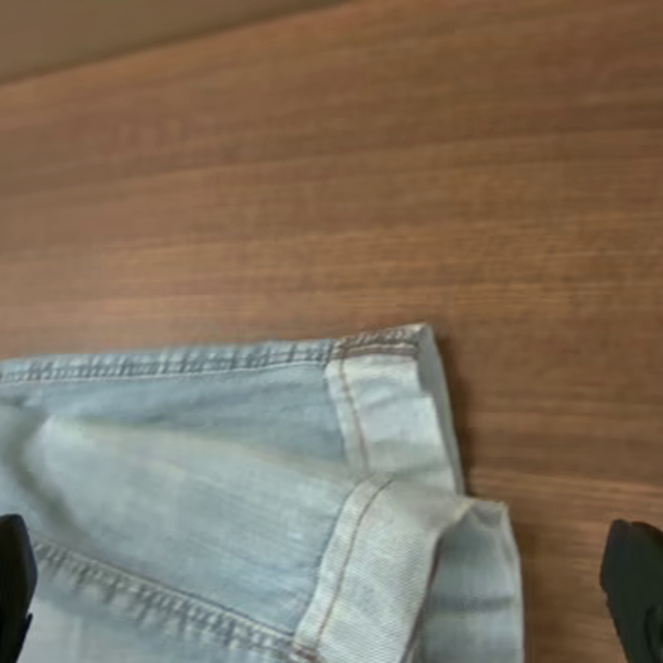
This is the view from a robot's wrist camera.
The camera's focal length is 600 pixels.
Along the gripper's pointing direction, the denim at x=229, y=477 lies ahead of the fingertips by eleven centimetres.
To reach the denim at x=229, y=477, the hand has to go left.
